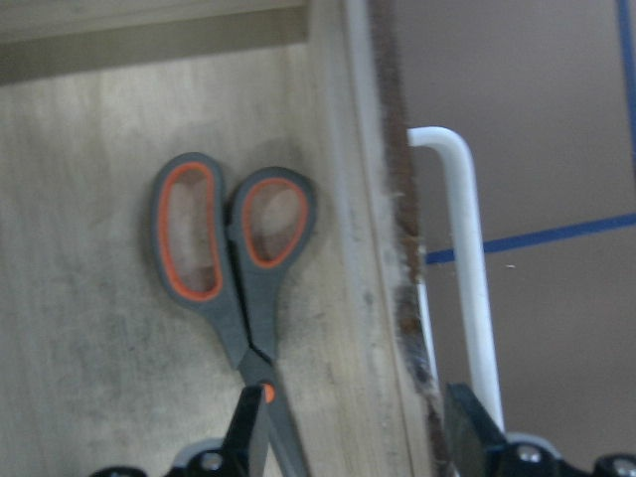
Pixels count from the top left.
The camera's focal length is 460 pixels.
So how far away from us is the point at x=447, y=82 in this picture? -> 34.2 centimeters
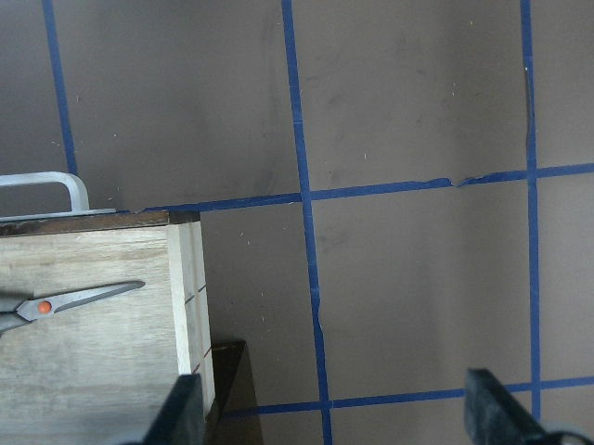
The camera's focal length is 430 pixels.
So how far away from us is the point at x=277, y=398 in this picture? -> 49.2 centimeters
